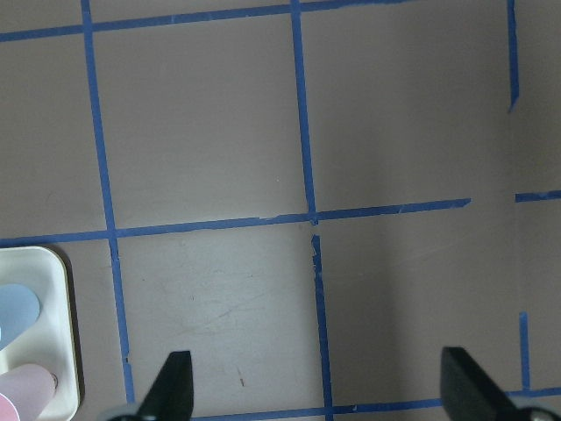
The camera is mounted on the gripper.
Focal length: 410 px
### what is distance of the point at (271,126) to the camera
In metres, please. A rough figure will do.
0.47 metres.

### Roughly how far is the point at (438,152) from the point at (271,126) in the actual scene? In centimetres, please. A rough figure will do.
20 centimetres.

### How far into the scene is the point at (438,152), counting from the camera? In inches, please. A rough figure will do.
19 inches.

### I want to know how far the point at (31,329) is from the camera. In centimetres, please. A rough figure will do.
49 centimetres.

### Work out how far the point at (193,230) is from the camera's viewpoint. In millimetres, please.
482 millimetres.

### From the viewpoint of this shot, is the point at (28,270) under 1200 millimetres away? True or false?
True.

